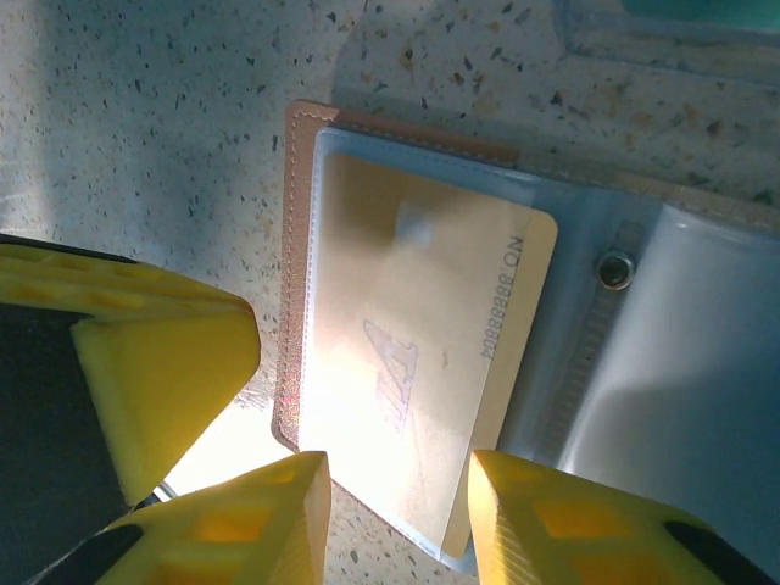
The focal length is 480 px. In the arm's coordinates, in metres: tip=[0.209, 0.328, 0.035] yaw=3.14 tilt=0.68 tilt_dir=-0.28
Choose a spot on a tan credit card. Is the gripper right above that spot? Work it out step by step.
Tan credit card: pixel (429, 268)
Where the gripper would land: (439, 440)
Offset right in the image: about -0.003 m
Offset up in the image: about 0.038 m
Image right, in the arm's axes = (cos(yaw), sin(yaw)) = (cos(3.14), sin(3.14)) = (-1.000, 0.002)
Image up, in the arm's axes = (-sin(yaw), cos(yaw)) = (-0.002, -1.000)
Move = offset right * image right + offset up * image up = -0.003 * (-1.000, 0.002) + 0.038 * (-0.002, -1.000) = (0.003, -0.038) m
Goal = tip + move = (0.209, 0.328) + (0.003, -0.038) = (0.212, 0.290) m
Distance to move = sqrt(0.003^2 + (-0.038)^2) = 0.038 m
Lined up (within 0.02 m)? 0.038 >= 0.02, so no
